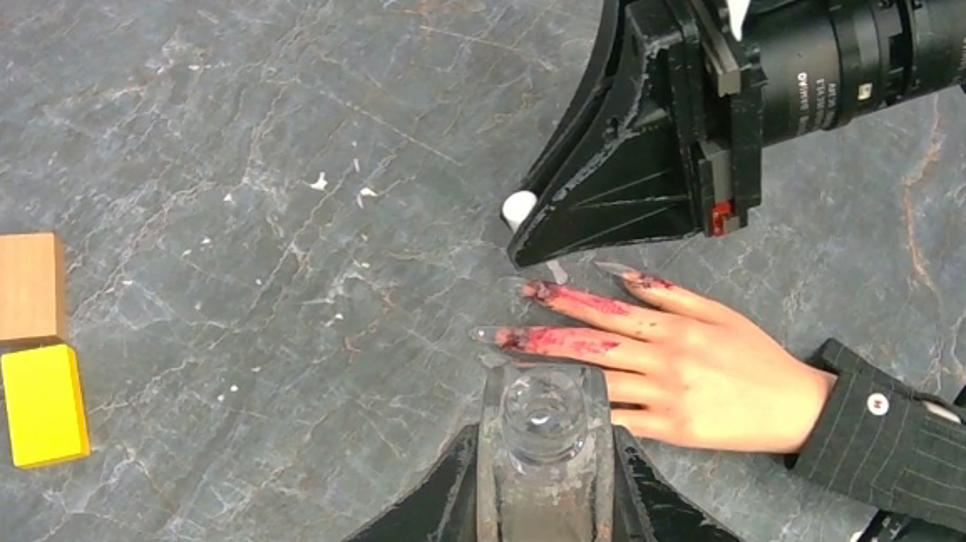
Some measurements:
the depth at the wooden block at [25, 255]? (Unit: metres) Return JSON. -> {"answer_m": 0.323}
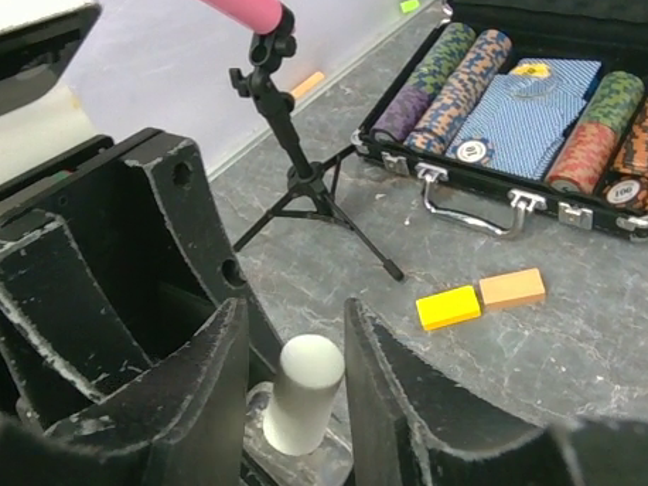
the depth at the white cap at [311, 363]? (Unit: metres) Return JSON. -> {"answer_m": 0.141}
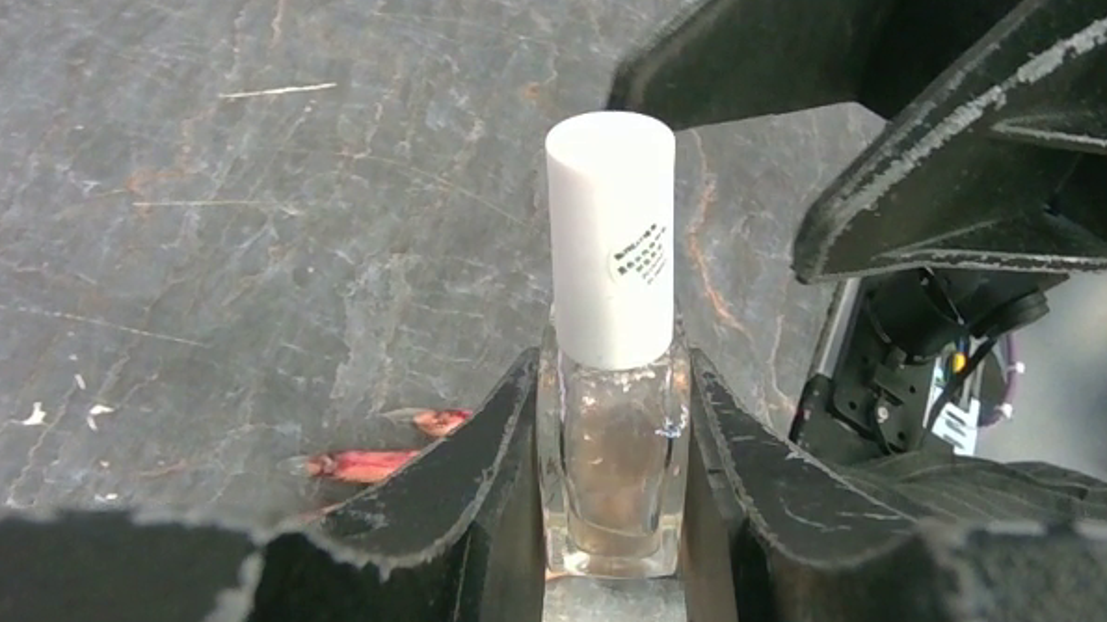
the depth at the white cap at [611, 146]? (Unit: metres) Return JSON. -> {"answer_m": 0.093}
